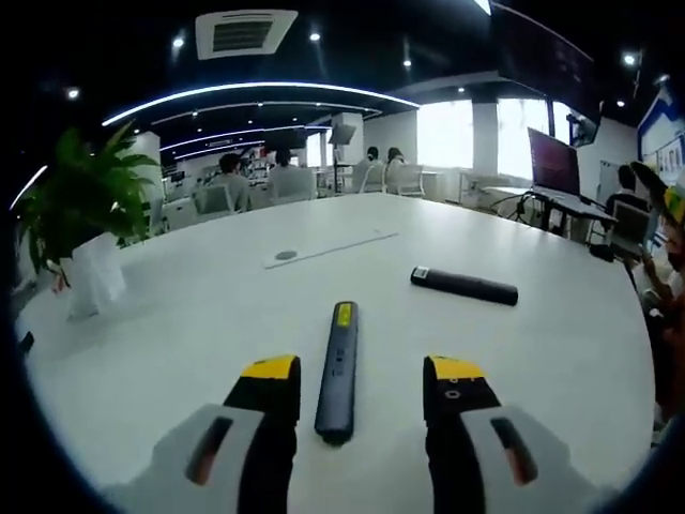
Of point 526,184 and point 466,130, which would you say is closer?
point 526,184

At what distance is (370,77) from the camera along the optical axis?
348.5cm

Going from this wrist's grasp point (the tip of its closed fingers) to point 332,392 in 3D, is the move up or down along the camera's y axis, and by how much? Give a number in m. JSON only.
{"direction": "down", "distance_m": 0.042}

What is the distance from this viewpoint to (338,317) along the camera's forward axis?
0.707 feet

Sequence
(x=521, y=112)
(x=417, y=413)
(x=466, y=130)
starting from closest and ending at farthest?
(x=417, y=413), (x=521, y=112), (x=466, y=130)

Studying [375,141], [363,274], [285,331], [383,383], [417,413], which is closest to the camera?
[417,413]

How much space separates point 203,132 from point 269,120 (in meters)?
2.032

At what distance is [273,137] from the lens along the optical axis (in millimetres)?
2764

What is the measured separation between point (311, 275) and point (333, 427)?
238mm

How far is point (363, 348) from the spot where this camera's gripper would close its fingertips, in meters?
0.078

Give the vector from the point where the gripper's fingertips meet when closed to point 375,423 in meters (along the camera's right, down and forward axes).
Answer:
(0.015, 0.061, 0.001)

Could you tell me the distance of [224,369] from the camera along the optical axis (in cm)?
16.2

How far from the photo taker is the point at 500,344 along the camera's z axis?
0.595 ft

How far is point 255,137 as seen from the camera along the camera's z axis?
17.819 ft

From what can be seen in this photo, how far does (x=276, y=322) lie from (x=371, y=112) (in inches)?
279.23

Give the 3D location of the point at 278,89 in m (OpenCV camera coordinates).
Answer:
(-1.727, -3.747, 3.665)

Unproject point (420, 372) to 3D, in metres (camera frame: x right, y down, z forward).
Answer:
(0.052, 0.092, 0.166)

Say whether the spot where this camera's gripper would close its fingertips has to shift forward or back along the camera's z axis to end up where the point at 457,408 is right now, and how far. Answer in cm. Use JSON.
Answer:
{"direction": "back", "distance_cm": 6.6}

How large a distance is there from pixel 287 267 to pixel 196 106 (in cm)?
570.2

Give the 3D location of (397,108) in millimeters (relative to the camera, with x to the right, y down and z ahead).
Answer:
(1081, -4110, 5046)

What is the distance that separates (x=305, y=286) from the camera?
0.987ft

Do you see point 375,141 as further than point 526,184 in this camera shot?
Yes

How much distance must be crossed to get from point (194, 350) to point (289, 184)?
2.578m

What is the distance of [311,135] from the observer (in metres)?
5.892

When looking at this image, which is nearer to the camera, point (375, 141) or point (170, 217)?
point (170, 217)

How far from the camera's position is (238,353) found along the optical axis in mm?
183

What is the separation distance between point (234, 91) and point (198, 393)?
17.603ft
